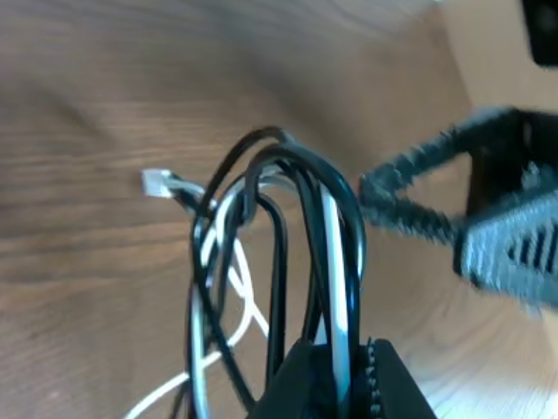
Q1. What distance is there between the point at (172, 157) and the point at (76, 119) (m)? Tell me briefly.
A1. Looks like 0.073 metres.

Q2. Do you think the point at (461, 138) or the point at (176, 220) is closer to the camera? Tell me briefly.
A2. The point at (461, 138) sits closer.

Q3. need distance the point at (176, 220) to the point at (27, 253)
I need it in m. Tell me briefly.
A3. Best guess: 0.103 metres.

